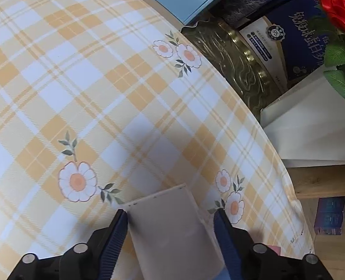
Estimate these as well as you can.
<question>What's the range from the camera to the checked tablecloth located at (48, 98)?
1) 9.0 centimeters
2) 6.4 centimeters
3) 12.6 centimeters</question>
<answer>3</answer>
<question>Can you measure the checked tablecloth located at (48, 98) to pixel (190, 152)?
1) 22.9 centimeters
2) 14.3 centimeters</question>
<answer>2</answer>
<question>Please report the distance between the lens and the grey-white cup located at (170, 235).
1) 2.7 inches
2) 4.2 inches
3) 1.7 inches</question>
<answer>2</answer>
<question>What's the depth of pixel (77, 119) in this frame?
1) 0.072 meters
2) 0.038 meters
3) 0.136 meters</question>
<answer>3</answer>
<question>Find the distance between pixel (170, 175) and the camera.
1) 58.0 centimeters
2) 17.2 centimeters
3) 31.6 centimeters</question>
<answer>2</answer>
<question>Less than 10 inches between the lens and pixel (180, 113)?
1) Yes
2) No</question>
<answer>1</answer>
